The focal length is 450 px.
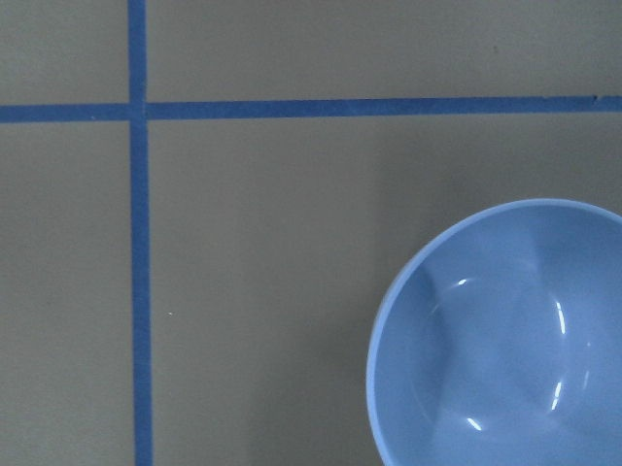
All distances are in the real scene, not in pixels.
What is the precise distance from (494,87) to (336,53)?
93 millimetres

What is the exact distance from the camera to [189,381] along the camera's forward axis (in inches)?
10.02

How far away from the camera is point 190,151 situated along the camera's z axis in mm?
253

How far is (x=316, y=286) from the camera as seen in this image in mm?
257

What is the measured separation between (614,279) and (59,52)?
323 mm

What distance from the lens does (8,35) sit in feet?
0.815

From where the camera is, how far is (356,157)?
258 mm

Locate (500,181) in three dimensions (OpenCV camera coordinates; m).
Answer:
(0.110, -0.031, 0.262)

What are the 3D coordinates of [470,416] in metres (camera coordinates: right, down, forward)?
(0.088, 0.100, 0.247)

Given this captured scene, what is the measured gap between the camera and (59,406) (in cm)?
25.1

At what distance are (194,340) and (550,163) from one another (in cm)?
22.9

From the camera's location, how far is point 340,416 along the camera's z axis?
259mm

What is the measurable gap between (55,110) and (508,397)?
29.8 cm

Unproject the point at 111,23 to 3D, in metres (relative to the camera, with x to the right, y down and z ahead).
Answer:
(-0.111, -0.118, 0.251)

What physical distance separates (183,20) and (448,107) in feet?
0.519

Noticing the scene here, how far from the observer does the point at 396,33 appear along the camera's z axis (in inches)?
10.18

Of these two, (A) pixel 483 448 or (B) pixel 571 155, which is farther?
(B) pixel 571 155

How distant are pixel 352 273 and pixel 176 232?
4.02 inches

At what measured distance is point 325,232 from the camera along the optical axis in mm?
257
